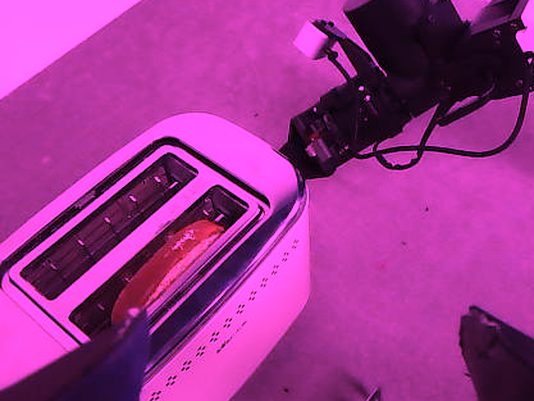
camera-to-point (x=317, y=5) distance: 848 mm
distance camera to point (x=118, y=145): 712 mm
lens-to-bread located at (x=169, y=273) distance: 400 mm
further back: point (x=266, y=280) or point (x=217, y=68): point (x=217, y=68)
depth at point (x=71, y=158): 706 mm
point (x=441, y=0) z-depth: 472 mm
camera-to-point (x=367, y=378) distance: 525 mm
